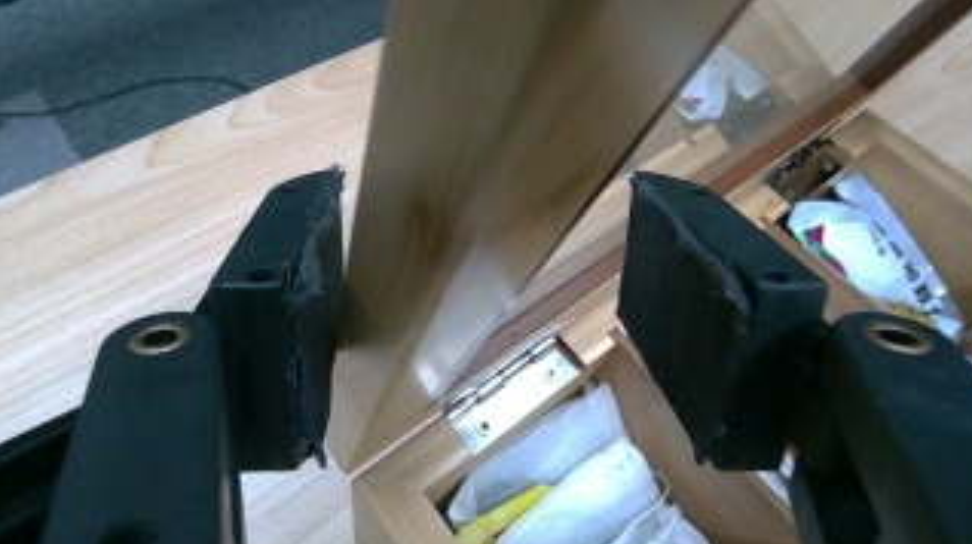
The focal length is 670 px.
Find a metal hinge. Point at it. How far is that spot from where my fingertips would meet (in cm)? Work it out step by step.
Where the fingertips would meet: at (499, 253), depth: about 11.2 cm
Metal hinge: at (490, 404), depth: about 16.8 cm
Ahead = object depth - fingertip depth = 16.8 - 11.2 = 5.6 cm
Right of the fingertips: about 0.3 cm
Down from the fingertips: about 3.9 cm
Total distance = sqrt(ahead^2 + right^2 + down^2) = sqrt(5.6^2 + 0.3^2 + 3.9^2) = 6.8 cm
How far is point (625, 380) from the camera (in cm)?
18.4
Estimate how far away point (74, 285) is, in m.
0.256
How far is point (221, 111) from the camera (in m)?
0.315
